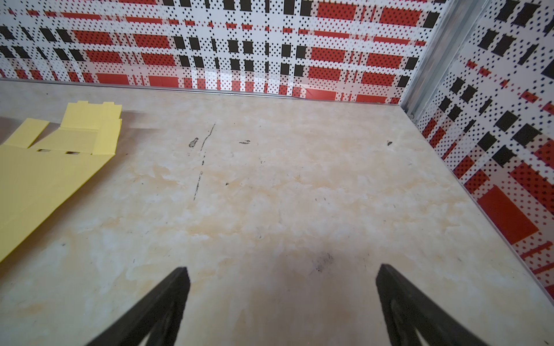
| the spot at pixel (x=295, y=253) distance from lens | 189 millimetres |
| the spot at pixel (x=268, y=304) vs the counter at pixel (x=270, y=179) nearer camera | The spot at pixel (x=268, y=304) |
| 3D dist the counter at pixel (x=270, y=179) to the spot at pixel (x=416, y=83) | 377 millimetres |
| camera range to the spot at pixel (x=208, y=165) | 262 millimetres |
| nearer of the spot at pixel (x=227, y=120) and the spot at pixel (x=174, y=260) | The spot at pixel (x=174, y=260) |
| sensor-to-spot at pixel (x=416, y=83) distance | 403 millimetres |
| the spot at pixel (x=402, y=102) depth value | 436 millimetres |
